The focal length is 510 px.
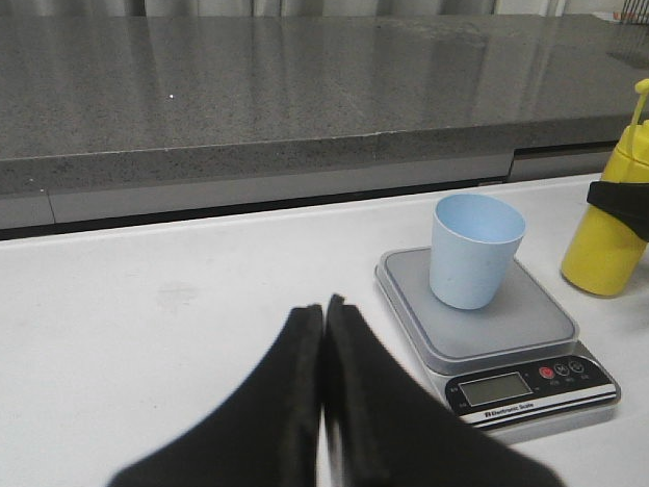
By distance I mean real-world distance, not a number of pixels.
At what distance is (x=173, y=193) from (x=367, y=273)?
0.242 m

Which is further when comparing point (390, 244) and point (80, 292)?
point (390, 244)

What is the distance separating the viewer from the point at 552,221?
648 millimetres

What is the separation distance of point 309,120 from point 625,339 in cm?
41.0

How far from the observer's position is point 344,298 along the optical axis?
511 millimetres

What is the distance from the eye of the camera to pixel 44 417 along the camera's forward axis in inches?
15.24

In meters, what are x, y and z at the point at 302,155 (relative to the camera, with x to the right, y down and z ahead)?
(-0.026, -0.103, 0.593)

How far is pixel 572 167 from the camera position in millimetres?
756

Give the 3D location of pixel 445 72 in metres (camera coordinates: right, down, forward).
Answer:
(0.196, -0.277, 0.818)

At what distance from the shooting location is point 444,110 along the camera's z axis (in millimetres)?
679

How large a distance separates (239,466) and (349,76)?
76.8 centimetres

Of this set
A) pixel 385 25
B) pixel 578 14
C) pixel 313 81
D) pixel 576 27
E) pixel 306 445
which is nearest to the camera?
pixel 306 445

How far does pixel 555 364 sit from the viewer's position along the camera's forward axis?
0.432 meters

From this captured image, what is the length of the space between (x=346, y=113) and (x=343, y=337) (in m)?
0.579

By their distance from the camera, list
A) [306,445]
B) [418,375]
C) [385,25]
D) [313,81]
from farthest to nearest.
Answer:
[385,25] > [313,81] > [418,375] > [306,445]

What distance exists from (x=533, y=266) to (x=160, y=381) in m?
0.400

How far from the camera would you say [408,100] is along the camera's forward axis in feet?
2.309

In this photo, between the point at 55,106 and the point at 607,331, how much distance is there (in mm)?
656

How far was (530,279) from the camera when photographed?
0.496 meters

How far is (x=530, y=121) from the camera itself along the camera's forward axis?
66.7 centimetres

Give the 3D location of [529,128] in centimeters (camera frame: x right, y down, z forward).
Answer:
(27.1, -15.2, 67.1)

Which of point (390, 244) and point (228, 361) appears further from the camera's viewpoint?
point (390, 244)
